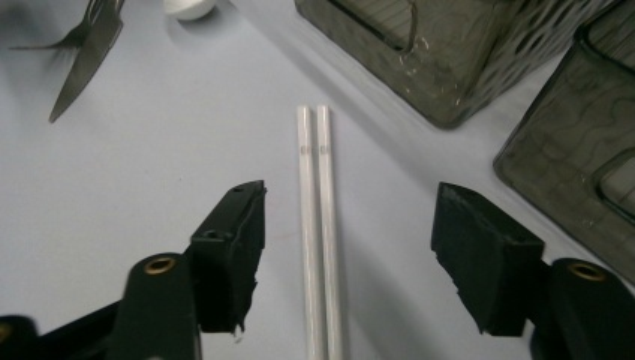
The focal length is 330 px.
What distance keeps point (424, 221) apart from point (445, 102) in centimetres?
5.9

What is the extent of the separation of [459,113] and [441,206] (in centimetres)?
8.6

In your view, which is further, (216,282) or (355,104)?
(355,104)

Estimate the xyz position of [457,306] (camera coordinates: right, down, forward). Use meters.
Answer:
(0.058, 0.052, 0.134)

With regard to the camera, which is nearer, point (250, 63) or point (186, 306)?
point (186, 306)

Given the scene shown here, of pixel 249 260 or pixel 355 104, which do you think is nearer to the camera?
pixel 249 260

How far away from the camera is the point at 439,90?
6.17 inches

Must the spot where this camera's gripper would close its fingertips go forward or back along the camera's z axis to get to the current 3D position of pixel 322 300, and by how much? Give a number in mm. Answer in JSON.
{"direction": "forward", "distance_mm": 29}

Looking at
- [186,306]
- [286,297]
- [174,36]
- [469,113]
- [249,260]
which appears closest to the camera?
[186,306]

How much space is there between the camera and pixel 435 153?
16.9cm

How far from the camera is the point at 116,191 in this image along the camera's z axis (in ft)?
0.597

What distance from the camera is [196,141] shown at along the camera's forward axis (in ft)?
0.628

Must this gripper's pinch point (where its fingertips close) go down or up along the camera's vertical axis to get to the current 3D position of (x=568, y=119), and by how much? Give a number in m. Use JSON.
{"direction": "up", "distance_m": 0.028}

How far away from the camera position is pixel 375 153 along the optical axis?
0.568 feet

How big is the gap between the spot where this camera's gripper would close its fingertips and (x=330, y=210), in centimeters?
4.9

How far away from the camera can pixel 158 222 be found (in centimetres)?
16.9

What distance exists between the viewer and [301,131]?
18.4cm

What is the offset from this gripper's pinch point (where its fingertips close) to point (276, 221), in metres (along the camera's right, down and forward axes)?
(-0.029, 0.014, 0.049)

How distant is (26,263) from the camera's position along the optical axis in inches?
6.59

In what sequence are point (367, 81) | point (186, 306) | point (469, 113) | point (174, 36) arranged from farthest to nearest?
point (174, 36)
point (367, 81)
point (469, 113)
point (186, 306)

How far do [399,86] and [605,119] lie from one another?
0.322ft

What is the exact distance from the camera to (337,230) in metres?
0.156

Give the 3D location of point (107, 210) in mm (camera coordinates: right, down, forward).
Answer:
(-114, 17, 176)

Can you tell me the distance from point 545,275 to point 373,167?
0.358 ft

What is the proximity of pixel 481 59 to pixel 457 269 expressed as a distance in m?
0.093

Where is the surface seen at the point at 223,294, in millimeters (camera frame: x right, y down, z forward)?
(-20, 24, 69)

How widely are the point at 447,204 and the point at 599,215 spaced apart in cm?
7.7
